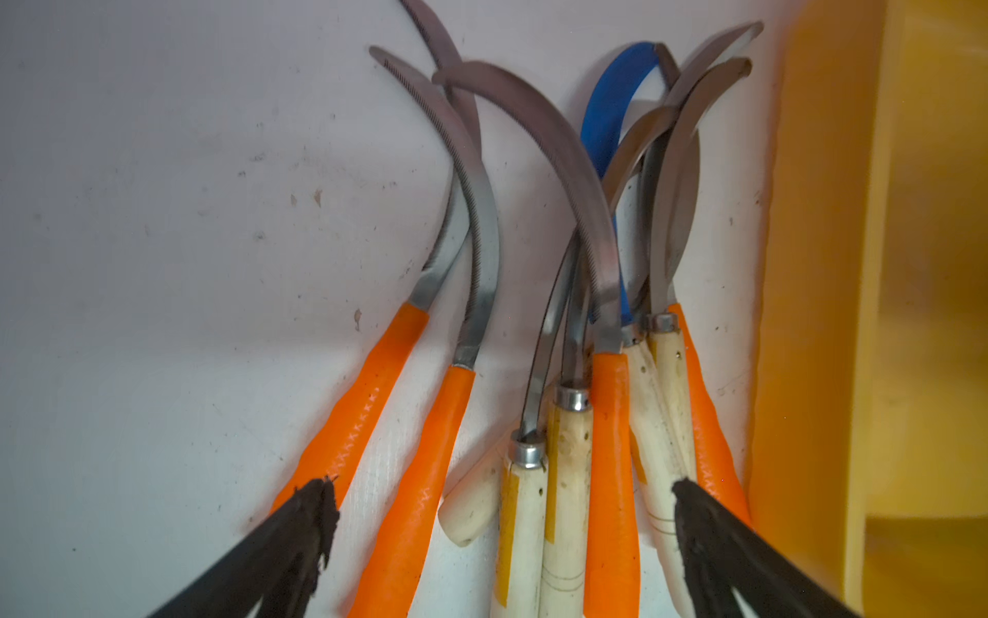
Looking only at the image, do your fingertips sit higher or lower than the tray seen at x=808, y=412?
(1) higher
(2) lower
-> 2
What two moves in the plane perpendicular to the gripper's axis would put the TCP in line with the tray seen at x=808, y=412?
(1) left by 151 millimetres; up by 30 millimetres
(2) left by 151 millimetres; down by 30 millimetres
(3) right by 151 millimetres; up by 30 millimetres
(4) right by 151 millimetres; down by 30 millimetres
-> 4
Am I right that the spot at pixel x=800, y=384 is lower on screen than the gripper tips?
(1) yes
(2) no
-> 2
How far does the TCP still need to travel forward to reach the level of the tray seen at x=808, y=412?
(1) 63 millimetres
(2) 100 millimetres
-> 1
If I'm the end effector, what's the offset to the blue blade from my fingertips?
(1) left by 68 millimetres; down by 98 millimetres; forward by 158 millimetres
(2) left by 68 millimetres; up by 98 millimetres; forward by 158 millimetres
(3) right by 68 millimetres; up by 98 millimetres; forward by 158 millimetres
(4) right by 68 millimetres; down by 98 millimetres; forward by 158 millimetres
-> 3
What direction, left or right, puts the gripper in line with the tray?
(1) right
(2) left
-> 1
